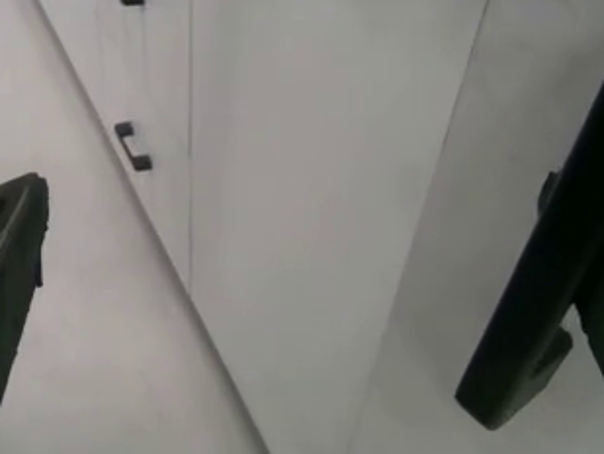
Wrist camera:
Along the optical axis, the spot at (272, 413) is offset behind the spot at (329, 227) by 15.7 centimetres.
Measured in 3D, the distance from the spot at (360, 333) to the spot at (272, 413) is 20.1 centimetres.
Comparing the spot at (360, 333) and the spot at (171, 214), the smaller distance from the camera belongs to the spot at (360, 333).
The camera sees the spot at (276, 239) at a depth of 46.6 centimetres.
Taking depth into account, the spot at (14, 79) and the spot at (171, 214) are 81.7 centimetres apart.
